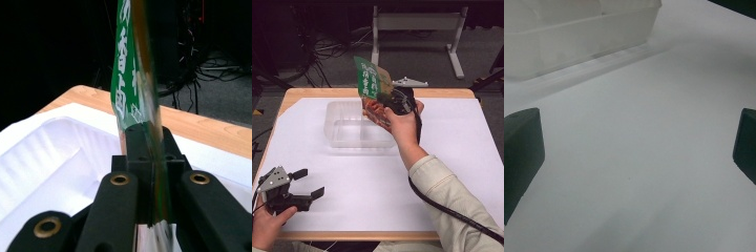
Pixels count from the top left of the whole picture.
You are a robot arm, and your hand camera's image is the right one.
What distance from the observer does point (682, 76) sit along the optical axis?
289 mm

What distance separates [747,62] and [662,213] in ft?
1.028

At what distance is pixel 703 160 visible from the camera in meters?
0.193

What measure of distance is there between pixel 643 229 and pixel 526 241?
0.220 feet

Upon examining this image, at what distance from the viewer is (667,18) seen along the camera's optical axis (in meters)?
0.439

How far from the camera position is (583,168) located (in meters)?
0.164

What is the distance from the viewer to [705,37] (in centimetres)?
40.5

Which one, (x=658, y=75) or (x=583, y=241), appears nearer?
(x=583, y=241)

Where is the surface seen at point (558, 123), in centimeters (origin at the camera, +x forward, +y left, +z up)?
(19.0, 6.0, 0.2)

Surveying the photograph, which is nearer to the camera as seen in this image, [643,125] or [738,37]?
[643,125]

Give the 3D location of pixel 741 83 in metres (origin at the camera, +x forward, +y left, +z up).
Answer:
(0.307, -0.149, 0.057)

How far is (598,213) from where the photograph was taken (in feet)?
0.465

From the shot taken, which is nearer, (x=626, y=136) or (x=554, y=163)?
(x=554, y=163)

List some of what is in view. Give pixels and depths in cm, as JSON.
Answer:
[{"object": "tray", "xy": [560, 36], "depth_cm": 21.4}]

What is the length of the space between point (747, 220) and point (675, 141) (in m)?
0.080

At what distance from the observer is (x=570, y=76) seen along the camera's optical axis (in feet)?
0.793

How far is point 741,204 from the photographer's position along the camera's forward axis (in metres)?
0.168

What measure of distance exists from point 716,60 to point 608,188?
0.909 ft
